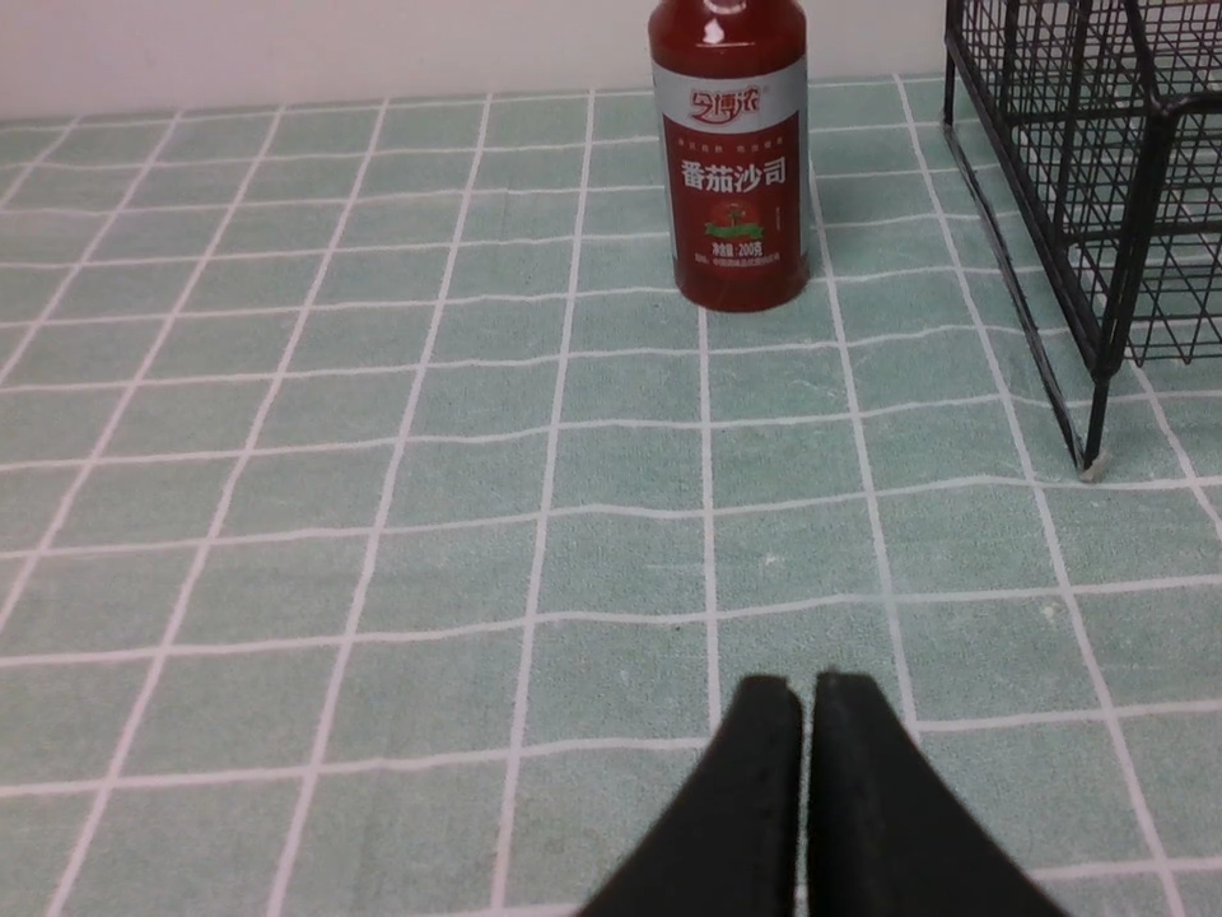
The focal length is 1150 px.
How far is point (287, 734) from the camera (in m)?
0.279
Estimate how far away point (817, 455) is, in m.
0.351
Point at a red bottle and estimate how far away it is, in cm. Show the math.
Position in the image: (727, 42)
Endpoints: (663, 156), (805, 154)
Size in pixels = sqrt((805 - 663)^2 + (156 - 154)^2) = 142 px
True size ≈ 4.7 cm
Depth = focal length * true size / size in pixels = 1150 * 4.7 / 142 = 38.1 cm
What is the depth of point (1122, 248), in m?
0.285
